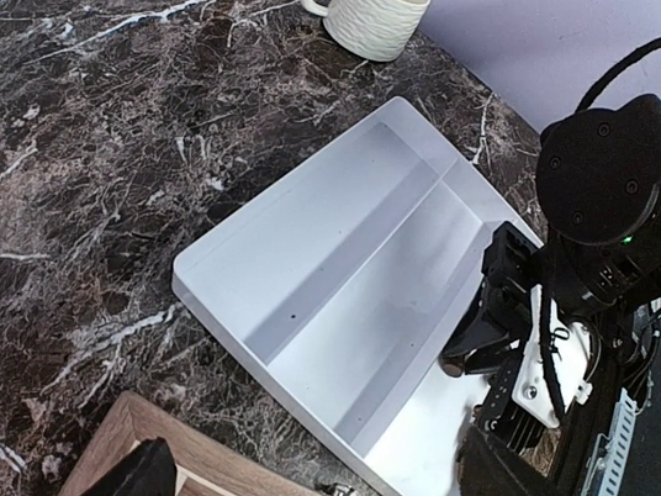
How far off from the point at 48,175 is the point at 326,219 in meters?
0.211

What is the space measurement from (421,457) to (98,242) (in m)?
0.267

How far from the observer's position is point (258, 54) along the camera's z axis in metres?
0.377

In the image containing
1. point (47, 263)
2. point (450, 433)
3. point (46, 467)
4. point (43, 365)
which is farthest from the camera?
point (450, 433)

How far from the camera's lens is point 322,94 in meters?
0.386

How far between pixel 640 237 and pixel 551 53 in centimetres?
47.0

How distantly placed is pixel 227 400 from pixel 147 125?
213mm

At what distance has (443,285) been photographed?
343 mm

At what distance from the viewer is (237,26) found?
1.262 feet

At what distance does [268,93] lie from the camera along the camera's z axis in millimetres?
361

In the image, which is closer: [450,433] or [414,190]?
[450,433]

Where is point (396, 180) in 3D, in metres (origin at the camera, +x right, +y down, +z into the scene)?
(0.059, -0.059, 0.370)

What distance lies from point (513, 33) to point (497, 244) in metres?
0.426

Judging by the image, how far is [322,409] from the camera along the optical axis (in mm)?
262

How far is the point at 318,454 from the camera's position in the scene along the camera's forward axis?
0.252 meters

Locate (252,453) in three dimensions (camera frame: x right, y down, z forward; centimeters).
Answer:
(-4.7, 12.7, 23.7)

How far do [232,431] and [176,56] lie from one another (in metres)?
0.313

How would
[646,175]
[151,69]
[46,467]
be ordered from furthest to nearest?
[151,69]
[46,467]
[646,175]

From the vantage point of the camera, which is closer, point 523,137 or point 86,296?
point 86,296

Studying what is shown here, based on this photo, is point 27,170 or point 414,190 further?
point 414,190

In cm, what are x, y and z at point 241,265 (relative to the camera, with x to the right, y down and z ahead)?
(-6.0, 1.2, 28.1)

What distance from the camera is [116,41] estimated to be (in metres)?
0.320

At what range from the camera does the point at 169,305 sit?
254 millimetres
